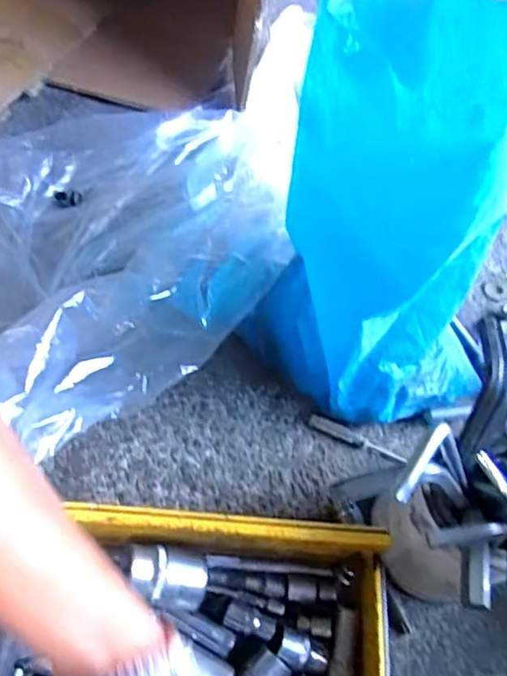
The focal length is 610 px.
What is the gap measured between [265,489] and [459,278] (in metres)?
0.231

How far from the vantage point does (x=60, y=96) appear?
75.0 cm

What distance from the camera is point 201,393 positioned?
1.843 ft

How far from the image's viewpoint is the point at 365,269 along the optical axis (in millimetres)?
439

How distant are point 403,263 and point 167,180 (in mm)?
343

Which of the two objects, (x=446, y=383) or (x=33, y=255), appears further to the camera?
(x=33, y=255)

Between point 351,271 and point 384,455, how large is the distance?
0.613 ft

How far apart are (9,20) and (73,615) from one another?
778 millimetres

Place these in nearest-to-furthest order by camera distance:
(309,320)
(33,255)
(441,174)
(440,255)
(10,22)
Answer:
(441,174)
(440,255)
(309,320)
(33,255)
(10,22)

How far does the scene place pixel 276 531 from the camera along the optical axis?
1.363ft

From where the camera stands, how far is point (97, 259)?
618 millimetres

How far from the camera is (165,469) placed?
523 mm

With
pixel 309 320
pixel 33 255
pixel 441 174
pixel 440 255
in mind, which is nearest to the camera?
pixel 441 174

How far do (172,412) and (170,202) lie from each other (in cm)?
23.8

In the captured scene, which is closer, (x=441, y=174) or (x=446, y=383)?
(x=441, y=174)

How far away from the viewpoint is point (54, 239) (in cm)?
61.7

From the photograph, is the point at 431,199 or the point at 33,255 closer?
the point at 431,199

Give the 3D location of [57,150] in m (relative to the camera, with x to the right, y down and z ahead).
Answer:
(-0.220, -0.208, 0.690)

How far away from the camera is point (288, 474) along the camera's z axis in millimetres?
529

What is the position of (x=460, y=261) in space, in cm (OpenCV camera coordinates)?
(14.9, -5.4, 45.3)

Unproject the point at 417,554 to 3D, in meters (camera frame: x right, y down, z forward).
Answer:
(0.112, 0.148, 0.408)

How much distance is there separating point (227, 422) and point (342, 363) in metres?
0.130

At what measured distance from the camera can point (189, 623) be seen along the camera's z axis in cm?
43.6
